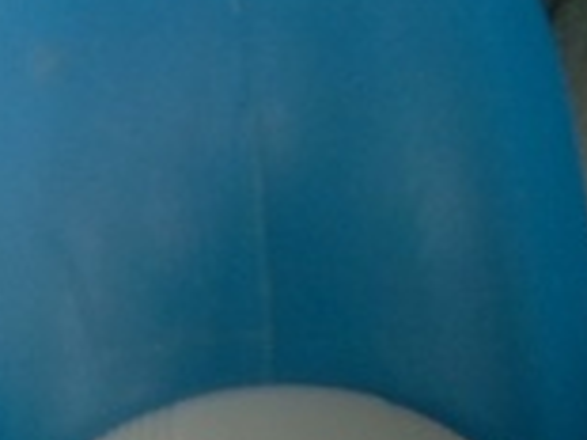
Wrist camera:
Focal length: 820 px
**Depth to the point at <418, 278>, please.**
roughly 0.070 m

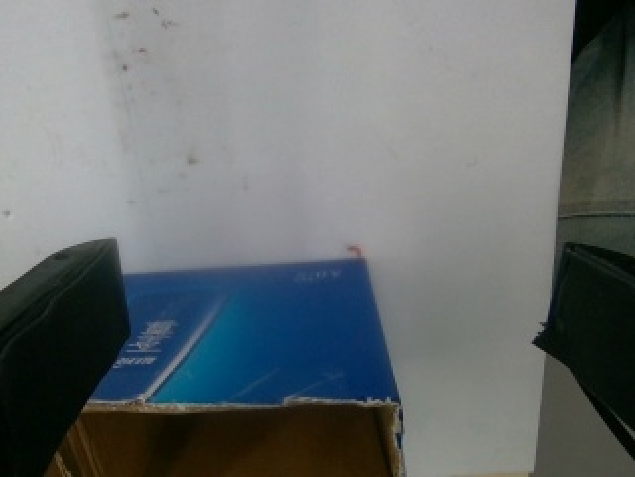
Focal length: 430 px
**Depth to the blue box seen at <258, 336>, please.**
roughly 0.222 m

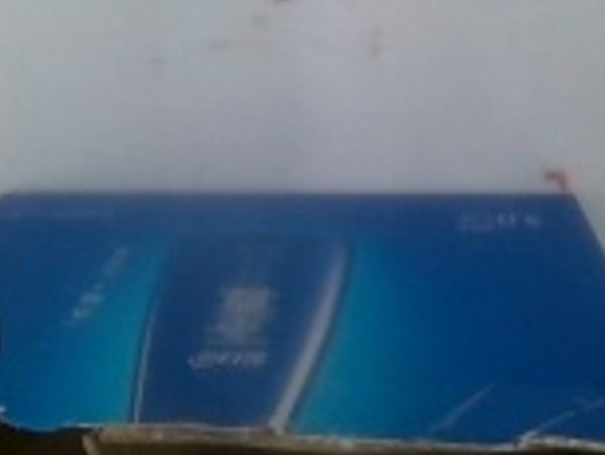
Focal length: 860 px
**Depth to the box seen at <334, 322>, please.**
roughly 0.264 m

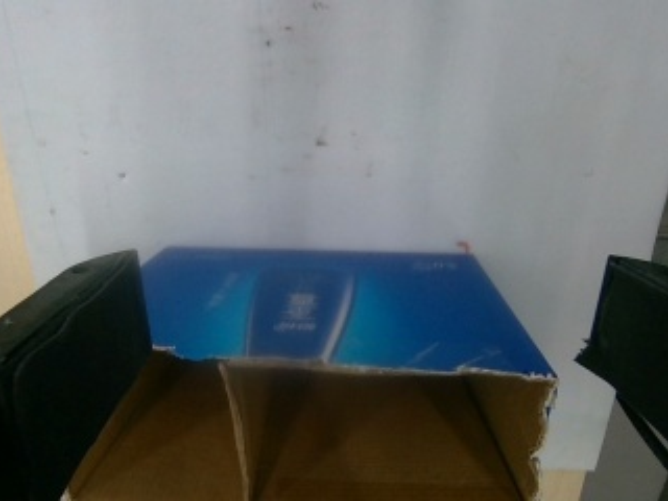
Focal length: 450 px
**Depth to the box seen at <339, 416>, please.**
roughly 0.310 m

